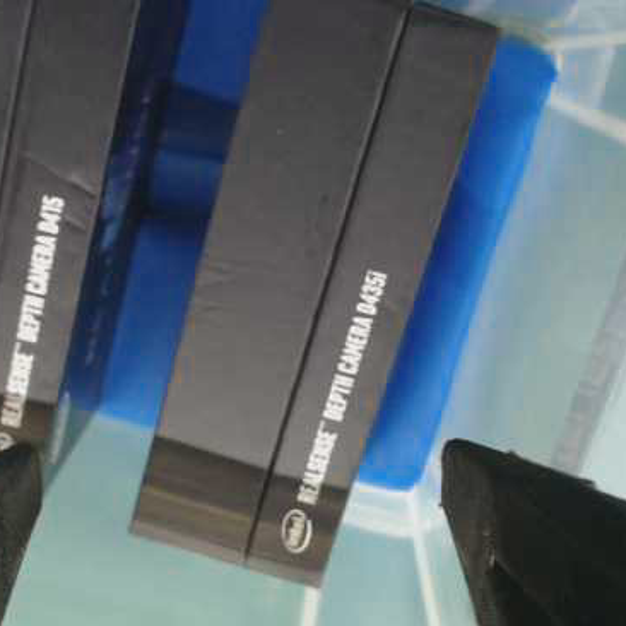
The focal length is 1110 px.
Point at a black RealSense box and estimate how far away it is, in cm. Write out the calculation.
Position in the image: (320, 72)
Edges: (205, 248), (323, 283)
Apparent span = sqrt((323 - 205)^2 + (283 - 248)^2) = 123 px
Actual span: about 3.0 cm
Depth = focal length * actual span / apparent span = 1110 * 3.0 / 123 = 27.1 cm
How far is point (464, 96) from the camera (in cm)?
25.4
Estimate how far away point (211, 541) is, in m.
0.291
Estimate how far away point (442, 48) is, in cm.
25.1
